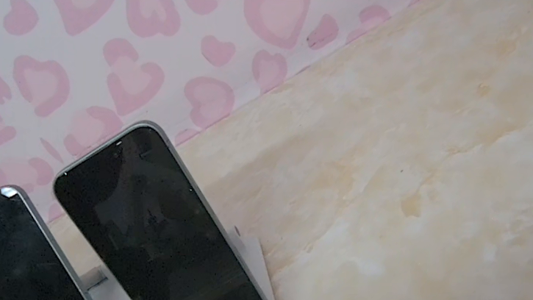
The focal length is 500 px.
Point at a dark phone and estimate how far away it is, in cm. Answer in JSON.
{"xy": [129, 196], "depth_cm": 28.0}
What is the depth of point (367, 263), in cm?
33.4
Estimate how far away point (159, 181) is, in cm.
27.8
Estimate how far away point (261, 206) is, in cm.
42.6
